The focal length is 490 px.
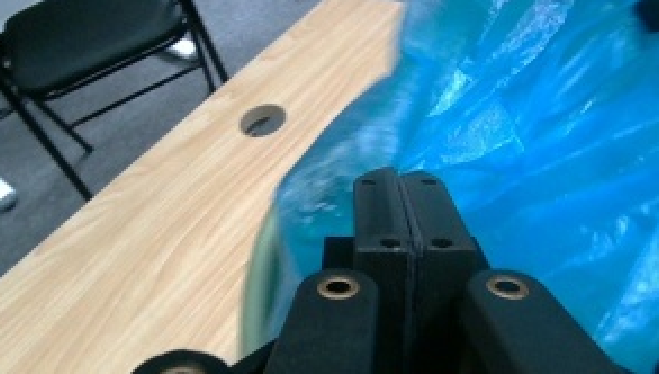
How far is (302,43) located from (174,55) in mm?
1255

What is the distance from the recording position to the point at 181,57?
5.526 feet

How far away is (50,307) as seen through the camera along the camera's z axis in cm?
41.1

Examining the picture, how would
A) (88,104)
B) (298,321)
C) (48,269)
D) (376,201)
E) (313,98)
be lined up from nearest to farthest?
(298,321) < (376,201) < (48,269) < (313,98) < (88,104)

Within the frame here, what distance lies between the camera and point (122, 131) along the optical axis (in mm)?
1534

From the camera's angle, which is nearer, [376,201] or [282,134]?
[376,201]

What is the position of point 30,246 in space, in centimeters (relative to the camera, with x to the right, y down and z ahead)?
(-78.6, 15.7, 130.7)

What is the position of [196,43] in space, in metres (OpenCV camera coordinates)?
(-0.359, -0.387, 1.344)

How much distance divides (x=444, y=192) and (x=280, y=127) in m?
0.417

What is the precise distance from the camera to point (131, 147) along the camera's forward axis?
1.479m

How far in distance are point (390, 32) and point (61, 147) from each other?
1.315 meters

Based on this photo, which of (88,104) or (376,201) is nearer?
(376,201)

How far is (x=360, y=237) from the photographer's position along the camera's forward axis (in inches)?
3.31

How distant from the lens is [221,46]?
175.2 centimetres

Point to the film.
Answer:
(547,149)

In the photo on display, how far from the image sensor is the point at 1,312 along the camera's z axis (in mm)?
418

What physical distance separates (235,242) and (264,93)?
196 mm

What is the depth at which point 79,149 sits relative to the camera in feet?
4.973
